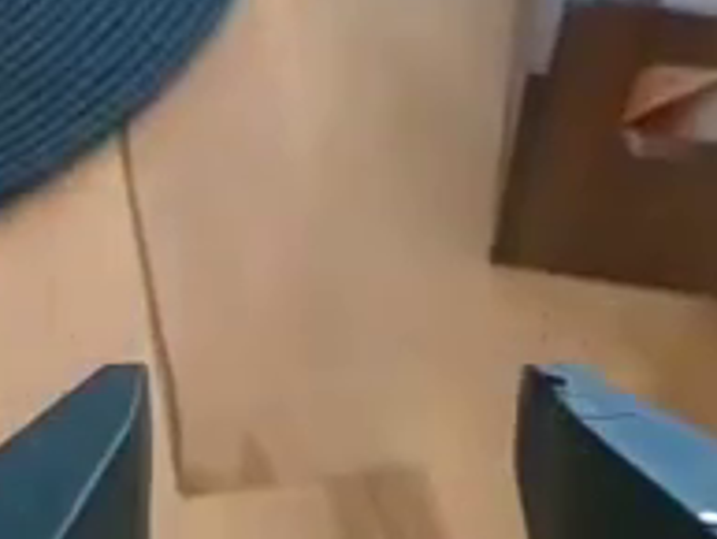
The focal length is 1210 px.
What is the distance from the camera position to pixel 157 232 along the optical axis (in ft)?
0.84

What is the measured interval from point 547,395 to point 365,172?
0.573ft

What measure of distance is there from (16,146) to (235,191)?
5.1 cm

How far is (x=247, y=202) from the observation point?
26.3 centimetres

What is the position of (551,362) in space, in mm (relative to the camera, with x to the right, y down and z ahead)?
(36, 18, 237)

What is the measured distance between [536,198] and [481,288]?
0.02m

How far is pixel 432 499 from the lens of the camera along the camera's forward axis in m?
0.21

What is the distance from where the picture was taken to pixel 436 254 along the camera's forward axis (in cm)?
25.6

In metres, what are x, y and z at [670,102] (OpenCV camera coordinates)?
(0.059, -0.032, 0.237)

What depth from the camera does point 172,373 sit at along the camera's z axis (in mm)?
228

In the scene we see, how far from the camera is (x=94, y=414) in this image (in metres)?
0.09

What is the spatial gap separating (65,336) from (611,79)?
0.377ft

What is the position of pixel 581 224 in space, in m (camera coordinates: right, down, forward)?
(0.044, -0.009, 0.248)

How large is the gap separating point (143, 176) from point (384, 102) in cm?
6.3

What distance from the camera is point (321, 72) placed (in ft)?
0.98

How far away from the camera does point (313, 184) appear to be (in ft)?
0.89

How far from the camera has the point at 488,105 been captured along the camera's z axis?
0.967 ft
